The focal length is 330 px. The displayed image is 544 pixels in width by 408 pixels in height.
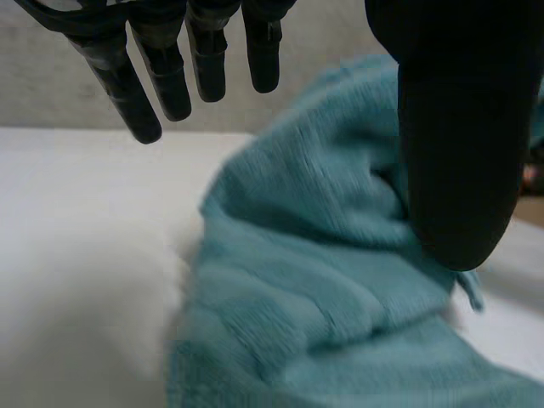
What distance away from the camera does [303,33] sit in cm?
97.2

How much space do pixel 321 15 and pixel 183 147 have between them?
0.638 metres

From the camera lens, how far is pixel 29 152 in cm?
48.5

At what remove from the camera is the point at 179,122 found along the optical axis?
2.576 feet

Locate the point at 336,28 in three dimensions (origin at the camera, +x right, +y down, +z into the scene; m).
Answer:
(0.202, -0.569, 1.057)

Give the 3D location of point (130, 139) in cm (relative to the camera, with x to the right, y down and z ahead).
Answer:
(-27.7, -13.1, 64.7)

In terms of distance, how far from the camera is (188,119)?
79.9cm

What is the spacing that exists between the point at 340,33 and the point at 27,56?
0.888m

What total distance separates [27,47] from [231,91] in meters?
0.445

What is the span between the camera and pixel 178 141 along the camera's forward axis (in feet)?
2.367

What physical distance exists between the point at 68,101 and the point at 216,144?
0.299 m

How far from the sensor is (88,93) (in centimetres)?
62.2

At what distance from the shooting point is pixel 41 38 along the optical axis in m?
0.542

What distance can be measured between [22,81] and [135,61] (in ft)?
0.660

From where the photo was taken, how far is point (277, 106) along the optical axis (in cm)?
101.5

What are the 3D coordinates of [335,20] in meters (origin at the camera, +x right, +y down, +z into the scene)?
(0.197, -0.587, 1.044)

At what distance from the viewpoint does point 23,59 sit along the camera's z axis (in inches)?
21.04

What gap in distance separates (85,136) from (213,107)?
33.0cm
